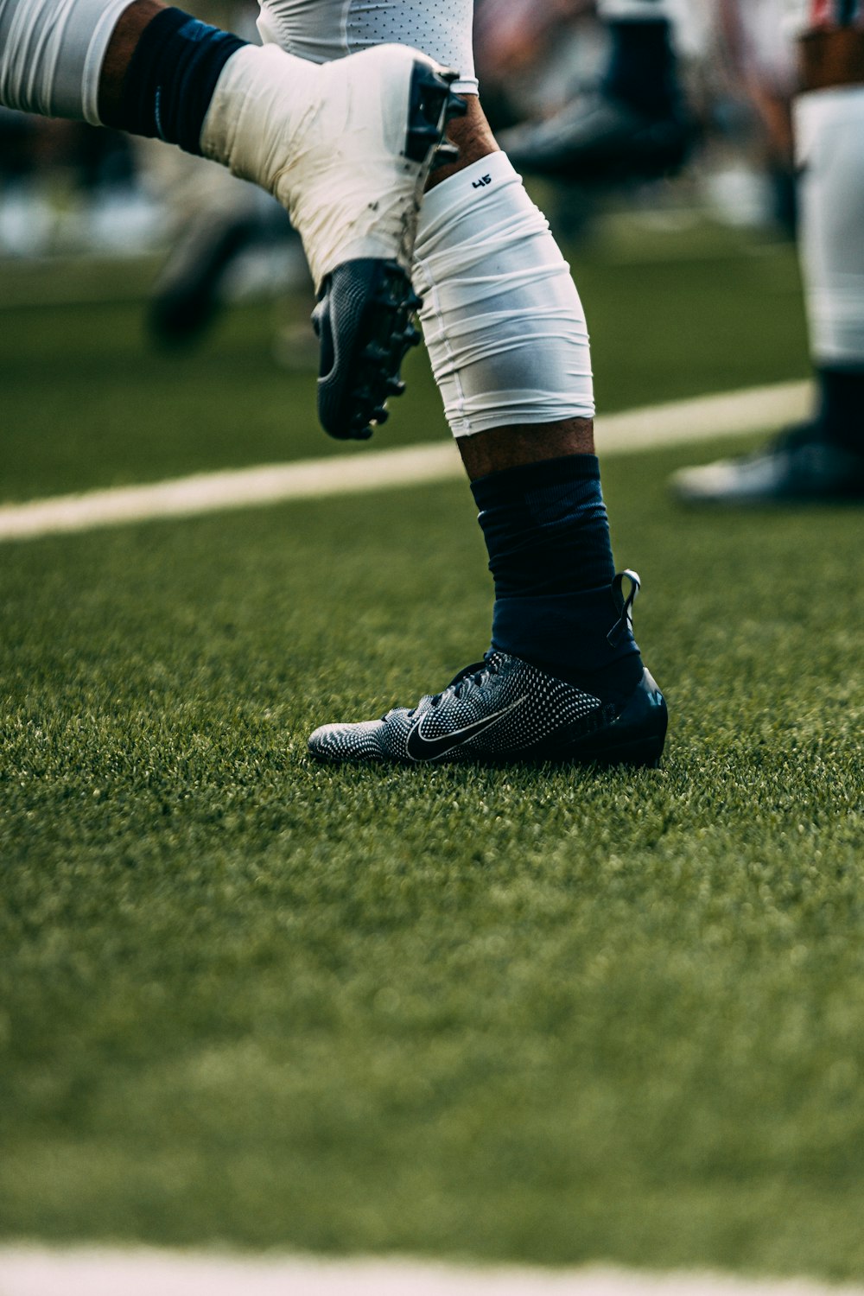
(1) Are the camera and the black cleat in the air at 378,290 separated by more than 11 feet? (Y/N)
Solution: N.
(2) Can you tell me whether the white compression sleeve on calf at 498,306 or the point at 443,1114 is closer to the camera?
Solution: The point at 443,1114.
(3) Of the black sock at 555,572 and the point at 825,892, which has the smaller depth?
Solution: The point at 825,892.
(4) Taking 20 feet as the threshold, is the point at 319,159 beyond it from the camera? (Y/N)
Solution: N.
